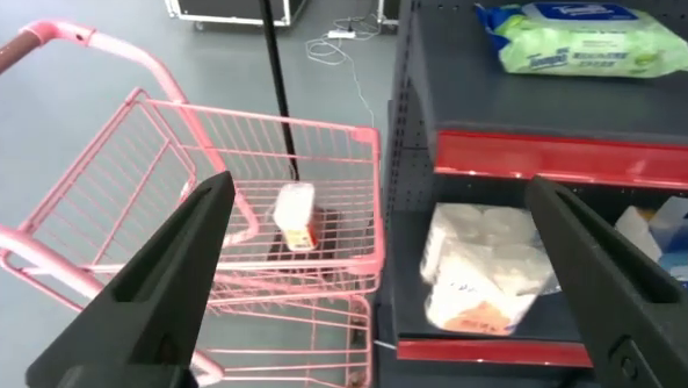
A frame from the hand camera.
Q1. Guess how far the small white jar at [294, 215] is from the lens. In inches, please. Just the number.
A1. 24.8

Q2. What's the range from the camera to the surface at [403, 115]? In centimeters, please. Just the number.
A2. 69.3

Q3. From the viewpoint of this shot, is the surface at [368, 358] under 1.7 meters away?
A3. Yes

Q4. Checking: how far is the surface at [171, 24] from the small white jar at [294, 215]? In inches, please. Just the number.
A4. 104.7

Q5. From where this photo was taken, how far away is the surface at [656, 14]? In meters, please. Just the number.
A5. 0.546

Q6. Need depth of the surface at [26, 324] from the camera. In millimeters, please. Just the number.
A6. 1233

